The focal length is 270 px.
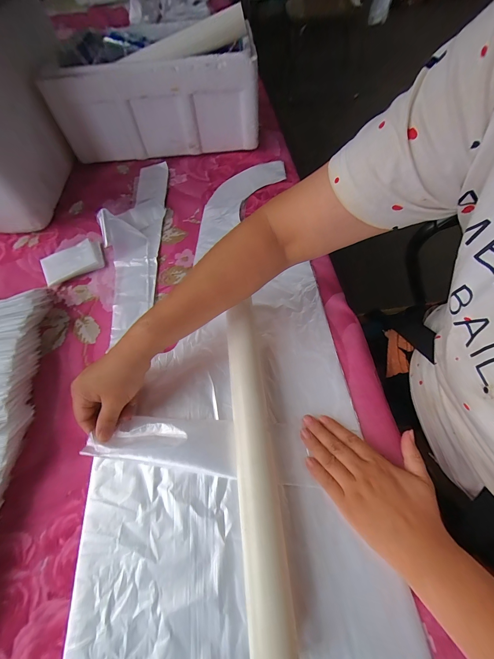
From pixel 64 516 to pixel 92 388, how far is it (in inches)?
5.47

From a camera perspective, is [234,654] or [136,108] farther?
[136,108]

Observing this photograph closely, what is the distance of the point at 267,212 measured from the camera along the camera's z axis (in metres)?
0.283

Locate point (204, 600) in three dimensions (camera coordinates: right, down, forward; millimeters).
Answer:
(-39, 249, 251)

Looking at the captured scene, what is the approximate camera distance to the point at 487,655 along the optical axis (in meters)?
0.183

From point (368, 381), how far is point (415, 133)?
0.261 metres

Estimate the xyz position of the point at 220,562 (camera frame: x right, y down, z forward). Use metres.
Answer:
(-0.025, 0.225, 0.264)

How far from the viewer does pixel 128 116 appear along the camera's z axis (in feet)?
1.744

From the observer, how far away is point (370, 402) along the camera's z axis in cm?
33.7

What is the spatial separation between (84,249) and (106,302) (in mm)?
111

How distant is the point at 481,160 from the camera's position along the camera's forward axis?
177 millimetres

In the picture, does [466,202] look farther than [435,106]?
Yes

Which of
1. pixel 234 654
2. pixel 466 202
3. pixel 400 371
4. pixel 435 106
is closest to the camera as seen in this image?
pixel 435 106

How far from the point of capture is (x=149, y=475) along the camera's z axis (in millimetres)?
301

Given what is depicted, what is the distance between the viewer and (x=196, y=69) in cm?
48.1

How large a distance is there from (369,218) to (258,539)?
0.302m

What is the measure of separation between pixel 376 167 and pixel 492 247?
9.9 centimetres

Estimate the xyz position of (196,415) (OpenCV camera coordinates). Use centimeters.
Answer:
(-6.1, 10.3, 32.9)

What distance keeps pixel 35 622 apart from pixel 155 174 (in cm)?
66.0

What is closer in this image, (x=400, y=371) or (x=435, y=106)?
(x=435, y=106)

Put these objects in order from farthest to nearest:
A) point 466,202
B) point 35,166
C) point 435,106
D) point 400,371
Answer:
point 35,166 > point 400,371 > point 466,202 > point 435,106

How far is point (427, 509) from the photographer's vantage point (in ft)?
0.820

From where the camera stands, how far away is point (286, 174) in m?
0.556
